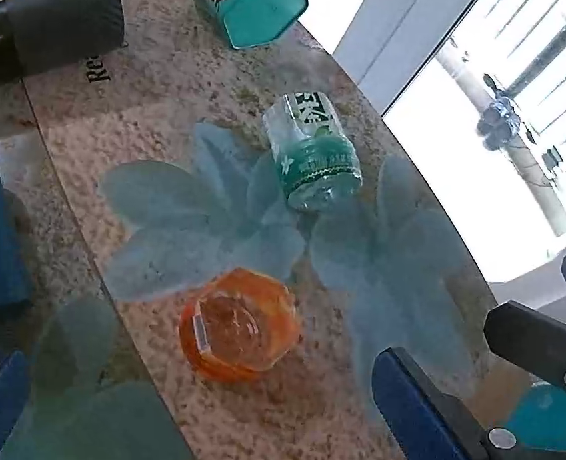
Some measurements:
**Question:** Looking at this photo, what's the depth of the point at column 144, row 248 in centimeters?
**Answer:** 27.6cm

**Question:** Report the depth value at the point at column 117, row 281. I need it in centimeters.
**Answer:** 25.9cm

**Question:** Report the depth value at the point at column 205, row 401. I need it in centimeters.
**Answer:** 24.9cm

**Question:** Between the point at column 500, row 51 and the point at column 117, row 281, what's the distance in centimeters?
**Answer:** 245.5cm

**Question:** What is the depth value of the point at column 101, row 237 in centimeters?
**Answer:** 26.6cm

